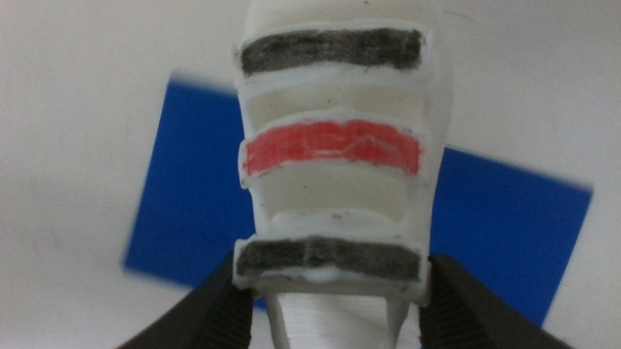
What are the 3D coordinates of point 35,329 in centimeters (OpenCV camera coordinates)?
(-12.4, 7.0, 19.9)

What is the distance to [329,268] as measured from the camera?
0.287ft

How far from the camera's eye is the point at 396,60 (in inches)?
3.69

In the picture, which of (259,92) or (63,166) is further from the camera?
(63,166)

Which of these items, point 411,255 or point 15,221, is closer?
point 411,255

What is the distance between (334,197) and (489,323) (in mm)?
39

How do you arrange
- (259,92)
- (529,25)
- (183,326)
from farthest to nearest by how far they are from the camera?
(529,25)
(259,92)
(183,326)

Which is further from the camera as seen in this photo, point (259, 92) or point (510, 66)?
point (510, 66)

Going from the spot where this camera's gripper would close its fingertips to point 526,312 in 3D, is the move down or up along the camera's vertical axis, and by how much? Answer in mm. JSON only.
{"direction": "down", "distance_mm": 26}

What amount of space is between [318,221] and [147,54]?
127mm

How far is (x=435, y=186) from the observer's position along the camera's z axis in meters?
0.183

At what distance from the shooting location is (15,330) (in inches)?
7.82

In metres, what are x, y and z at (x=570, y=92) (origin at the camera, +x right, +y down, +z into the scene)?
(0.103, -0.032, 0.176)

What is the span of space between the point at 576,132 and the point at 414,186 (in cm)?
6.9

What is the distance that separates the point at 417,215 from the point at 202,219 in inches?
3.57

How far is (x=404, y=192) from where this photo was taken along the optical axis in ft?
0.326

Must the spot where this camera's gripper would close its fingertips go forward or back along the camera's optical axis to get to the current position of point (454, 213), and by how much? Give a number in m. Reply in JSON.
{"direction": "forward", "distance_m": 0.066}

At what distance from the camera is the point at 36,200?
191 millimetres

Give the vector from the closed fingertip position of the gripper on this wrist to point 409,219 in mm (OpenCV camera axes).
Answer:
(33, -13, 55)

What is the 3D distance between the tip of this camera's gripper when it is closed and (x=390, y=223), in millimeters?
32

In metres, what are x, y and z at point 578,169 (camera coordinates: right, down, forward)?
(0.108, -0.002, 0.178)

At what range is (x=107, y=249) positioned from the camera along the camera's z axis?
7.61 inches

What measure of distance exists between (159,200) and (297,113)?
11.2 centimetres

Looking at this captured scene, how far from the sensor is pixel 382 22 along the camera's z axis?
9.4cm

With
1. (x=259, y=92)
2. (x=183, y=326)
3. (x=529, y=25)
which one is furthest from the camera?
(x=529, y=25)

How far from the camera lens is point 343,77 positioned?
0.315 ft

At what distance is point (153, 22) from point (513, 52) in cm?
14.6
